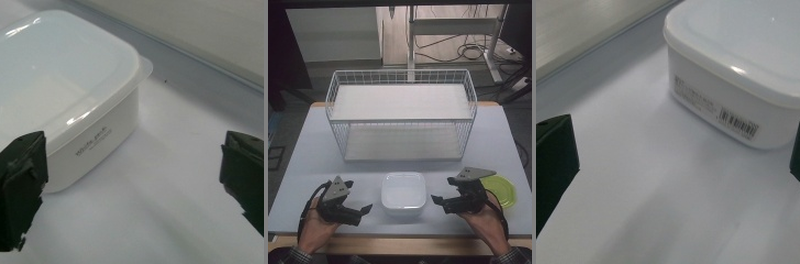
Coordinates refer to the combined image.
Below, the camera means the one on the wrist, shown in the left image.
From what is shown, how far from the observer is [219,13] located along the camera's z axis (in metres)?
0.256

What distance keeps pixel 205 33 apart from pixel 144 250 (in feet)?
0.664

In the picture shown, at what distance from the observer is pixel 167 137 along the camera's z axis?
191mm

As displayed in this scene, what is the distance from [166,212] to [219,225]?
3.2 cm

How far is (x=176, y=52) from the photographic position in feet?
0.816

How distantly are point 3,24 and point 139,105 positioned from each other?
24.6 cm

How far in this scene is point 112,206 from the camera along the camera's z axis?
16.3cm

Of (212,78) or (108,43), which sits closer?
(108,43)

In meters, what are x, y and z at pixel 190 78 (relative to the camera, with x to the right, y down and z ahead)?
(0.054, -0.049, 0.226)

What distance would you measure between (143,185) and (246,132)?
0.089 m

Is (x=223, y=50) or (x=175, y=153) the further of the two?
(x=223, y=50)

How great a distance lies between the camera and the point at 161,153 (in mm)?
184

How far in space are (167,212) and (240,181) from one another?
82 millimetres

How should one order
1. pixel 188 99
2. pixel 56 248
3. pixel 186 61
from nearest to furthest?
pixel 56 248
pixel 188 99
pixel 186 61

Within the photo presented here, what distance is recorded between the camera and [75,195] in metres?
0.169

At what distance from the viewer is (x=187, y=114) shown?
7.98 inches

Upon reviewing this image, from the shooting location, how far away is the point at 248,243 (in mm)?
145

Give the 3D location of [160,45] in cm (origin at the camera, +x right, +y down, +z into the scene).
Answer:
(2.9, -9.2, 25.7)

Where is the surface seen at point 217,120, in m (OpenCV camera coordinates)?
(0.068, -0.009, 0.197)

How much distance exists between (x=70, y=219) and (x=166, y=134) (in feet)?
0.315

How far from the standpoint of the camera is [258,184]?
7.8cm

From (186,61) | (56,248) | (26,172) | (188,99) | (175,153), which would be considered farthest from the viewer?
(186,61)

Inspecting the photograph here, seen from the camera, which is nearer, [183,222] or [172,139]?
[183,222]
